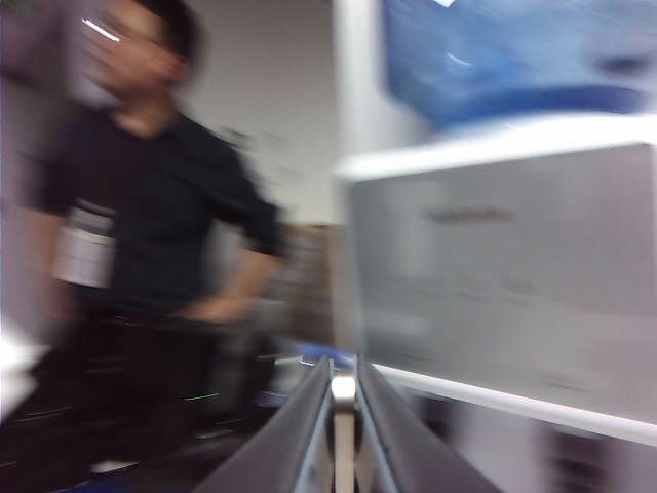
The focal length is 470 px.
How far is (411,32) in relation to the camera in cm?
35.3

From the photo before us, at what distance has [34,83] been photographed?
205.8 centimetres

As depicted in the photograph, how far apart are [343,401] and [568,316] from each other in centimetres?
22.5

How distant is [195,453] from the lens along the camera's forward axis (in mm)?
303

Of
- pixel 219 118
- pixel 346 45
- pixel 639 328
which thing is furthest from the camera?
pixel 219 118

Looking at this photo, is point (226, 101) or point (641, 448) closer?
point (641, 448)

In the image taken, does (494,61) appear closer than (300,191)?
Yes

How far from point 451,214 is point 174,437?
0.764 ft

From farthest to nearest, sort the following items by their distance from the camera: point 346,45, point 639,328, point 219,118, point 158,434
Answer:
point 219,118 > point 346,45 > point 158,434 > point 639,328

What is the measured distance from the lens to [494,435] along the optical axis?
1.134ft

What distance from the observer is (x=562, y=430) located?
305 millimetres

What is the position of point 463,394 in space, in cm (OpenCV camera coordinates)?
(8.9, 10.4, 32.5)

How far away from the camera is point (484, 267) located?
0.31 metres

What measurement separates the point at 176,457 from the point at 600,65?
372mm

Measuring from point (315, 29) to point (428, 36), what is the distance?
84.45 inches

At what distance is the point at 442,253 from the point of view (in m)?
0.33

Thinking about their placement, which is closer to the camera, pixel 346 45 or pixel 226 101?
pixel 346 45

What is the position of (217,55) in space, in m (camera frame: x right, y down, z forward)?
(-0.522, -0.842, 2.086)

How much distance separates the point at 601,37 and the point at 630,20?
0.02 meters

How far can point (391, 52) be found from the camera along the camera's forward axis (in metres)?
0.37

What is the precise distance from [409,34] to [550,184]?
0.536 ft

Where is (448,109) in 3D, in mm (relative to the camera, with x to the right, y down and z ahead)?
(90, -108, 371)

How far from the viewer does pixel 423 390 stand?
1.161 feet
